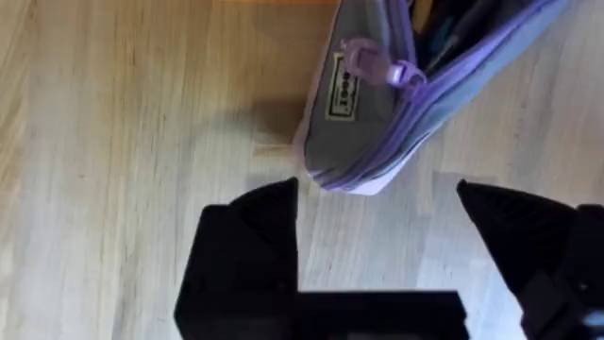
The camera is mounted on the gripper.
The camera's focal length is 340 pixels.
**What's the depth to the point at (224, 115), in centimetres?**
In this image, the depth of the point at (224, 115) is roughly 26.2cm.

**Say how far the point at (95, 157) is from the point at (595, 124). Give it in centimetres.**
The point at (95, 157) and the point at (595, 124) sit about 37.1cm from each other.

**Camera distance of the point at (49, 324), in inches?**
In camera coordinates, the point at (49, 324) has a depth of 11.2in.

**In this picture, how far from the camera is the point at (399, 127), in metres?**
From the lens, the point at (399, 127) is about 0.167m away.

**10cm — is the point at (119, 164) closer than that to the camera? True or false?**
false

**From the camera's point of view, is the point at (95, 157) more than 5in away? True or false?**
true

